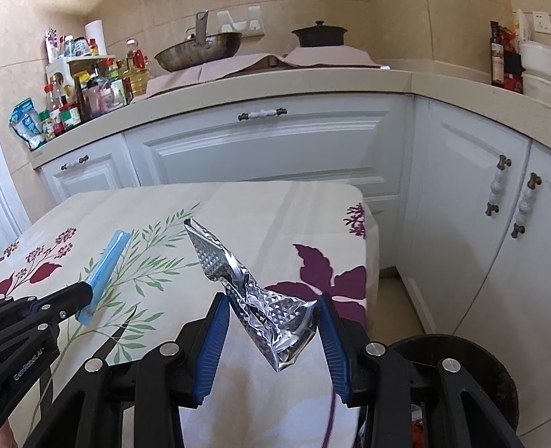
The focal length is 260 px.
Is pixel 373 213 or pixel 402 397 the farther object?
pixel 373 213

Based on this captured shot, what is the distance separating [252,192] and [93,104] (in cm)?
67.0

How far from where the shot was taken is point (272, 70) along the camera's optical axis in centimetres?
57.7

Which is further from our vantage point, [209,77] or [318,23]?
[318,23]

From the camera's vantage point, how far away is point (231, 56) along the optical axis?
741mm

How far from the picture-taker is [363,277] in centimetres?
22.9

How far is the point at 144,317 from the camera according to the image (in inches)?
8.39

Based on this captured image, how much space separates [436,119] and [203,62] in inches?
27.12

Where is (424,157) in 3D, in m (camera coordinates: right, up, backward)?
(0.400, 0.184, -0.608)

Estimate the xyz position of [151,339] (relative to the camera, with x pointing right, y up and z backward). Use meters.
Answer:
(-0.108, -0.099, -0.192)

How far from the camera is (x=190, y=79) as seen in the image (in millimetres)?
653

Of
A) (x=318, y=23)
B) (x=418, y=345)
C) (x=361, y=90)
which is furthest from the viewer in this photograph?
(x=318, y=23)

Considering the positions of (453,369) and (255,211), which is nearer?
(453,369)

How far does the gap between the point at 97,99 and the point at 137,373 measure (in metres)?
0.89

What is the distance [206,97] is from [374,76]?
16.20 inches

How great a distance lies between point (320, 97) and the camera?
0.58m

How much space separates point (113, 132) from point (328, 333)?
733 millimetres

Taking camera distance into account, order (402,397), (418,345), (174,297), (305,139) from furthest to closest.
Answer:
(305,139) > (418,345) > (174,297) > (402,397)

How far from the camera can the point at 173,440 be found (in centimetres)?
4.0

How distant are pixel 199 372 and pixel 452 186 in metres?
0.63

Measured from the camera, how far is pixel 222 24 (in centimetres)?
82.2

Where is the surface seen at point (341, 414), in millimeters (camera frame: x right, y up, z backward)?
(42, -119, -128)

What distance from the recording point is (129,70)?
0.75m
